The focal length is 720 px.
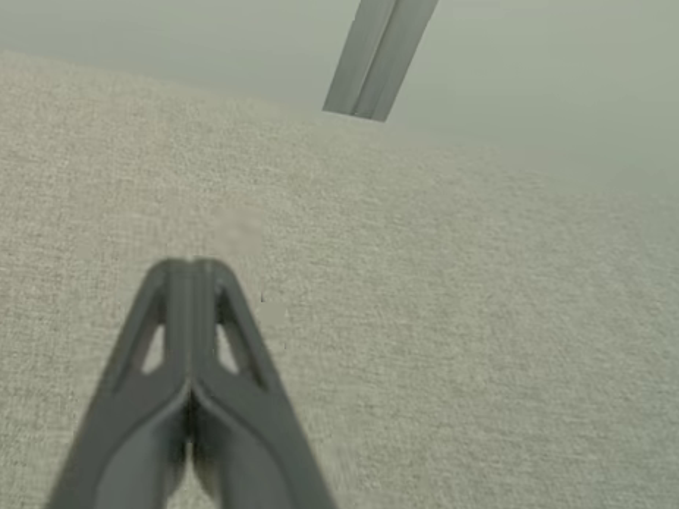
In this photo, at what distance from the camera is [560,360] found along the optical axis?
310 millimetres

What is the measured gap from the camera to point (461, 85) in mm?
813

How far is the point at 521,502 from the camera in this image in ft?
0.802

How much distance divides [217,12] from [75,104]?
384 mm

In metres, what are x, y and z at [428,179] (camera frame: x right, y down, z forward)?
(0.047, -0.042, 0.416)

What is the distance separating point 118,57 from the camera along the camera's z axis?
2.332ft

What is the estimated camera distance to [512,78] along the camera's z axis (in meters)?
0.820

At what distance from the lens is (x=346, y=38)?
757mm

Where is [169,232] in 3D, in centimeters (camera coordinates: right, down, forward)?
(-6.9, -0.9, 28.8)

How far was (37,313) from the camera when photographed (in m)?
0.230

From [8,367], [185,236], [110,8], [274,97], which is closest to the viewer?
[8,367]

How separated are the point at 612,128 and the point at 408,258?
62.4cm

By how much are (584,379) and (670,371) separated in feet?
0.155

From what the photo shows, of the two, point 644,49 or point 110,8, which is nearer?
point 110,8

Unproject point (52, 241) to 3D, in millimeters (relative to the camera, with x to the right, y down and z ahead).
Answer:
(-109, -5, 261)

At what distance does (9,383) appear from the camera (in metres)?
0.205

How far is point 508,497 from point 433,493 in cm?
2.6

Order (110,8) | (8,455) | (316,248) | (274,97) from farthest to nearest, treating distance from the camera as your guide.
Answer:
(274,97)
(110,8)
(316,248)
(8,455)

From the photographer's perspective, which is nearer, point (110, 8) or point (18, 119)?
point (18, 119)

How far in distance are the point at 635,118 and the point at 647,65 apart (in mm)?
62

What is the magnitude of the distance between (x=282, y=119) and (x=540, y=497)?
260 millimetres

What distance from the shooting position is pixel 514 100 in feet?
2.743

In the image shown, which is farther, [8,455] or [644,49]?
[644,49]
